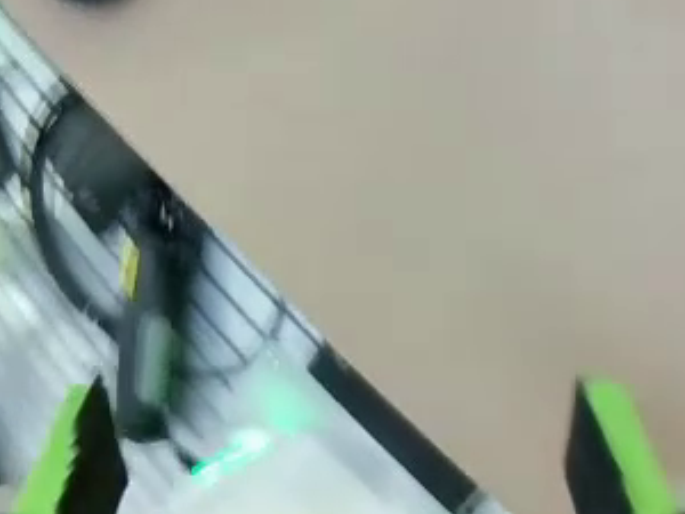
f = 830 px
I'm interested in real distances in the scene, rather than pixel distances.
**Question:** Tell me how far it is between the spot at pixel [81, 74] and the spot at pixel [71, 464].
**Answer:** Approximately 0.430 m

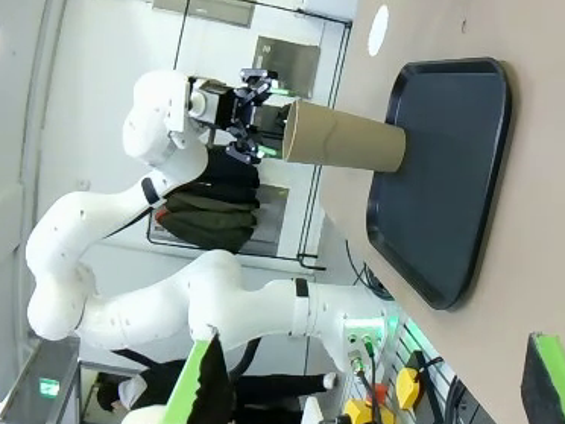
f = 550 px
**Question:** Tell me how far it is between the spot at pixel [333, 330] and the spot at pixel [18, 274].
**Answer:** Approximately 4.202 m

